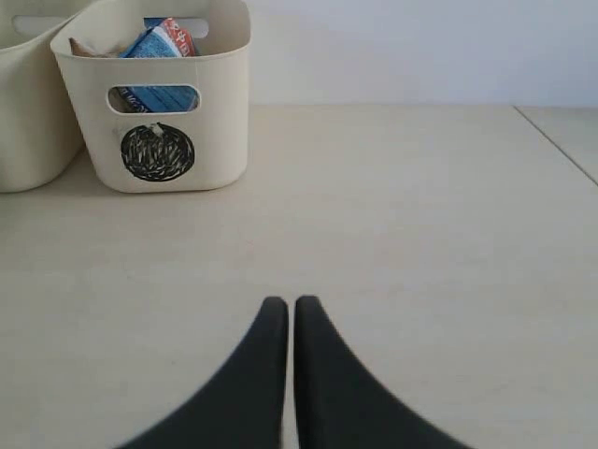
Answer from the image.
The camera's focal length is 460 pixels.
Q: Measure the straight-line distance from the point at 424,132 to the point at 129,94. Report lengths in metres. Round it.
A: Roughly 0.37 metres in a straight line.
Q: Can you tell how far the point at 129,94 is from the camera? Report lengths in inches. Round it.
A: Roughly 16 inches from the viewpoint.
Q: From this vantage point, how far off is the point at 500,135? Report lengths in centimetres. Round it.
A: About 60 centimetres.
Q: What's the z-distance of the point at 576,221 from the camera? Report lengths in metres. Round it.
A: About 0.45 metres.
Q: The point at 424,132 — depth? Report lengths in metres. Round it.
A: Approximately 0.60 metres.
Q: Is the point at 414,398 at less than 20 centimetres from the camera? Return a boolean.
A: False
